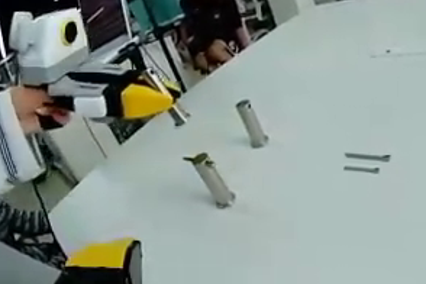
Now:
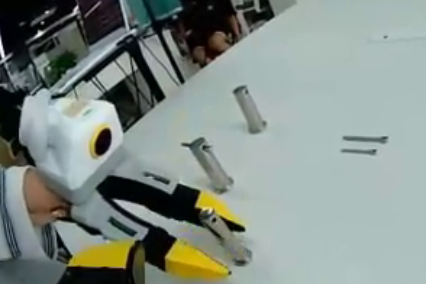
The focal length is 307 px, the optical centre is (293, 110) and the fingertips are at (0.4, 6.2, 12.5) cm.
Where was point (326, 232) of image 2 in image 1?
[328, 249]
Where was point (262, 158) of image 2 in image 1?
[265, 173]
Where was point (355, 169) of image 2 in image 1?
[357, 187]
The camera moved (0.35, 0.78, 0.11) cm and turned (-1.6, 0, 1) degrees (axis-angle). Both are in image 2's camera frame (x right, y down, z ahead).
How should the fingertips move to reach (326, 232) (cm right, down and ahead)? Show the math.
Match in image 1: (328, 249)
Lens distortion: too large to triangulate
Estimated depth ≈ 23.7 cm
Right of the camera ≈ 2.7 cm
Down from the camera ≈ 10.0 cm
Offset = (right, down, depth) - fingertips = (2.7, 10.0, 23.7) - (0.4, 6.2, 12.5) = (2.3, 3.8, 11.2) cm
Would closing now pinch that exact spot? no
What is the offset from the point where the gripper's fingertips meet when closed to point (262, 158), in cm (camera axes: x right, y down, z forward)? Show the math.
Match in image 1: (265, 173)
Lens distortion: small
Corrected for the turn = (265, 173) rotated by (1.6, 0, -1) degrees = (266, 165)
Disparity in y = 165 - 158 = 7 px, too small to triangulate
Estimated depth ≈ 35.6 cm
Right of the camera = (x - centre x) × depth / focal length = (262 - 293) × 35.6 / 307 = -3.6 cm
Down from the camera = (y - centre y) × depth / focal length = (158 - 110) × 35.6 / 307 = 5.6 cm
Offset = (right, down, depth) - fingertips = (-3.6, 5.6, 35.6) - (0.4, 6.2, 12.5) = (-4.0, -0.6, 23.1) cm
Would closing now pinch that exact spot? no
